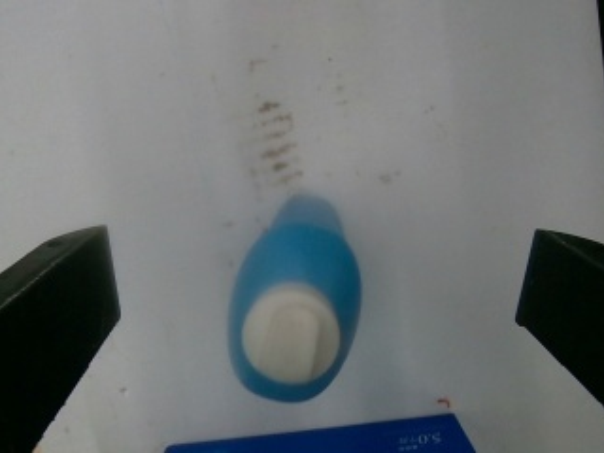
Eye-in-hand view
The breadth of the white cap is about 0.032 m.
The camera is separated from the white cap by 0.133 m.
